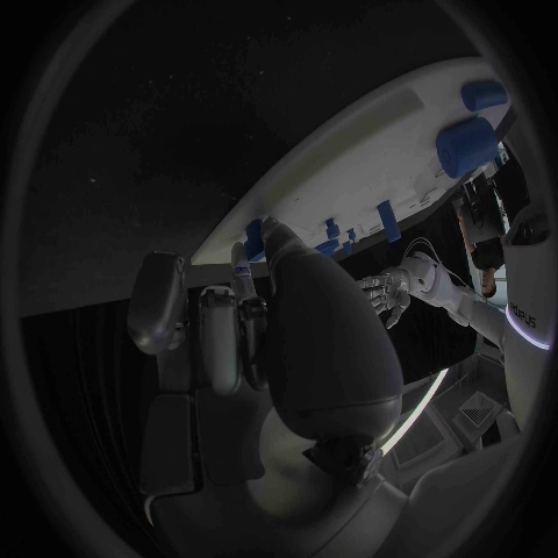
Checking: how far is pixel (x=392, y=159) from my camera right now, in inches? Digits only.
3.0
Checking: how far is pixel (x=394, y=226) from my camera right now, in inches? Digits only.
5.5
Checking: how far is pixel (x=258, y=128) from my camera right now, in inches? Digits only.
2.6
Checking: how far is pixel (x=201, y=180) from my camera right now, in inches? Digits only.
3.3
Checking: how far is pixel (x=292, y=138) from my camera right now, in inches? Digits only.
3.0
